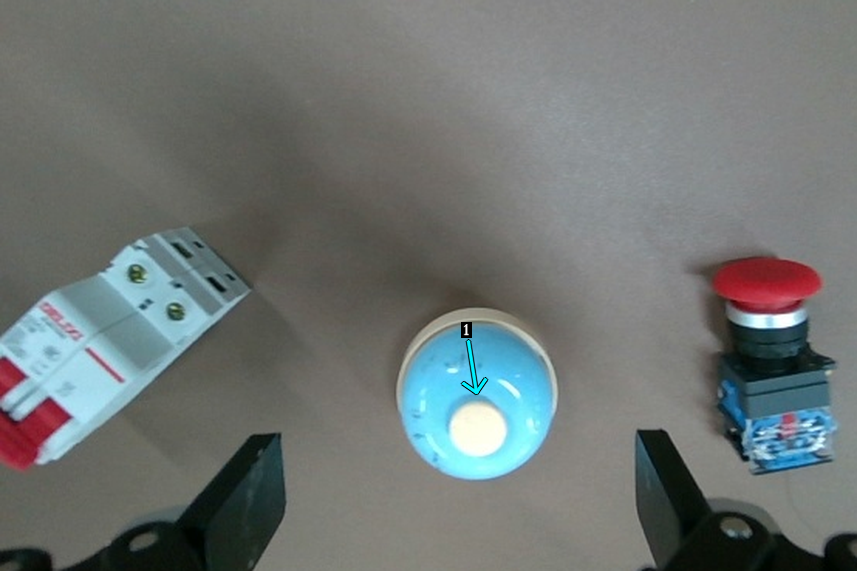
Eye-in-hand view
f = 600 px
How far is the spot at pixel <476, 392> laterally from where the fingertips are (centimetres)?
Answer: 0.4 to the right
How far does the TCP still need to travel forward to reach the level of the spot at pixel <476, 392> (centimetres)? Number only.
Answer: 4.8
